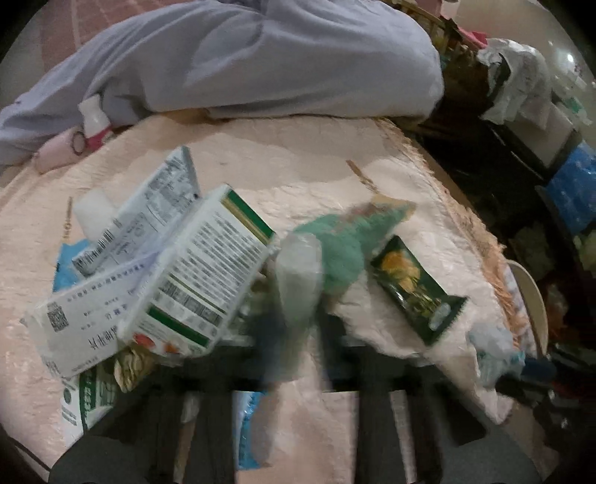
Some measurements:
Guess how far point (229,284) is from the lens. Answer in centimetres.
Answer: 12.0 centimetres
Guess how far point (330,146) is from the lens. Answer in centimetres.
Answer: 26.5 centimetres
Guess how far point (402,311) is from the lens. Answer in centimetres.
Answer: 15.4 centimetres
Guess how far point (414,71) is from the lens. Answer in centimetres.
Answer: 20.3 centimetres
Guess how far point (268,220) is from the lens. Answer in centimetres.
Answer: 21.4 centimetres
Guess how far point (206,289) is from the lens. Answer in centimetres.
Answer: 11.2 centimetres
